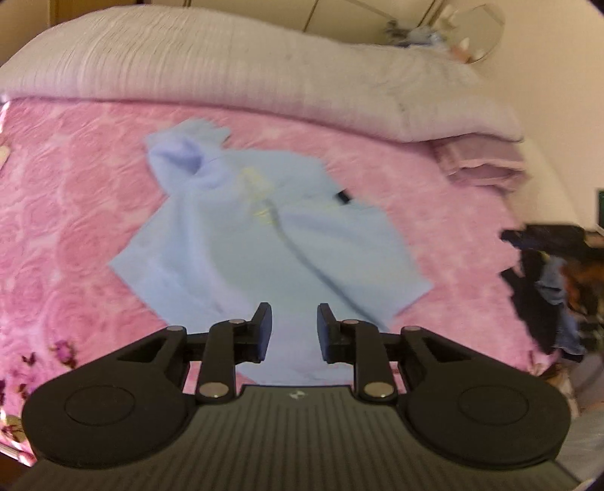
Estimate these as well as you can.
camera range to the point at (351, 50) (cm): 90.8
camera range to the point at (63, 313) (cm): 31.1
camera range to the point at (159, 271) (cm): 40.3
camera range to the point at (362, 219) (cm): 61.2
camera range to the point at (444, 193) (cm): 79.3
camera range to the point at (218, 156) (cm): 52.8
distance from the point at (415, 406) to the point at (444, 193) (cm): 88.1
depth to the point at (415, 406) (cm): 5.3
